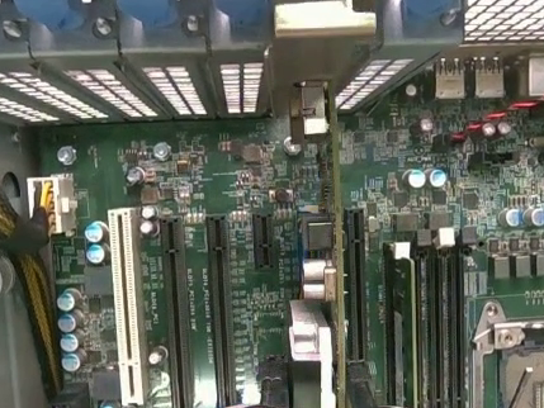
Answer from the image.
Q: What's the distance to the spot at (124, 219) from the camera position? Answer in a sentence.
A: In this image, the depth of the spot at (124, 219) is roughly 21.1 cm.
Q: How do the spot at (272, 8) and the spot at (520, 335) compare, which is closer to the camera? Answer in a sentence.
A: Of the spot at (272, 8) and the spot at (520, 335), the camera is closer to the spot at (272, 8).
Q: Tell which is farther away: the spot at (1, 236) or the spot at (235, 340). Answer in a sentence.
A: Between the spot at (1, 236) and the spot at (235, 340), the object deeper in the scene is the spot at (235, 340).
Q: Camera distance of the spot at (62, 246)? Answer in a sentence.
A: The distance between the lens and the spot at (62, 246) is 22.3 cm.
